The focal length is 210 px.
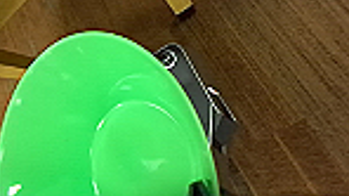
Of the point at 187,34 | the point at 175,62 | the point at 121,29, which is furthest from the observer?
the point at 121,29

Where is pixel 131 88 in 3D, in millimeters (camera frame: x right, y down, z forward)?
(-37, -8, 182)

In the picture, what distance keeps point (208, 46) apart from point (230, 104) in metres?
0.261

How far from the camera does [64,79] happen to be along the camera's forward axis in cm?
17.9

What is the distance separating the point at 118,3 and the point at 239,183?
1.018 metres

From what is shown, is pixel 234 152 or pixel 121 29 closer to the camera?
pixel 234 152

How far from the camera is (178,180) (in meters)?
0.165

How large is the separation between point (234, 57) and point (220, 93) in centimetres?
15.1

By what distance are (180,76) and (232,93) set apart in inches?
11.91

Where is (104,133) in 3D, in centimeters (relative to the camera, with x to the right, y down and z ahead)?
(-6.5, 3.3, 19.7)

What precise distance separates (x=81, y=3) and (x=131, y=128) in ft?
4.176

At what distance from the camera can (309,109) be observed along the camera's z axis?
0.747 metres

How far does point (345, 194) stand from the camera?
692 millimetres

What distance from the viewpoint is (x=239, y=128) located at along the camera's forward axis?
83.7 cm

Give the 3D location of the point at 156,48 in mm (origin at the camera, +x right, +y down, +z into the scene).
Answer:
(-83, -232, 995)

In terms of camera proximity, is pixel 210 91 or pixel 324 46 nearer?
pixel 210 91

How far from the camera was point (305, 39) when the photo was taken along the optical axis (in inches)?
29.91

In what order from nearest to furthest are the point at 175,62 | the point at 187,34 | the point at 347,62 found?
the point at 175,62 → the point at 347,62 → the point at 187,34

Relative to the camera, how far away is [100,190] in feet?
0.626

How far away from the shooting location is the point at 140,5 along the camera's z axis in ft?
3.426

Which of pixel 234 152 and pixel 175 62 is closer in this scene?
pixel 175 62

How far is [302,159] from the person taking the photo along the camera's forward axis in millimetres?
753

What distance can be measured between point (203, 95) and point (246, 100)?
300 mm
